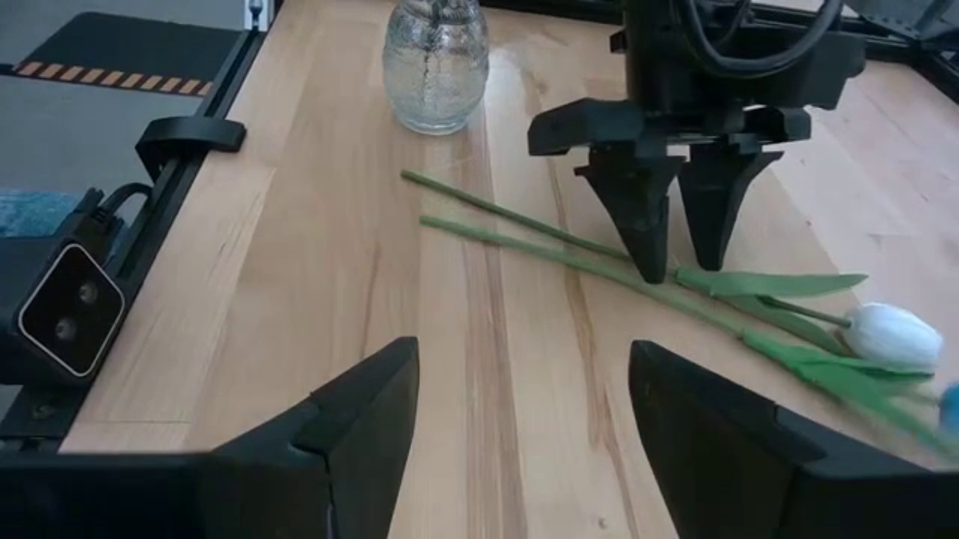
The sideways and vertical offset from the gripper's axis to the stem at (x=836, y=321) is 20.3 centimeters right and 7.4 centimeters down.
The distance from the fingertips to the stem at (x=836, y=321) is 27.2 centimeters.
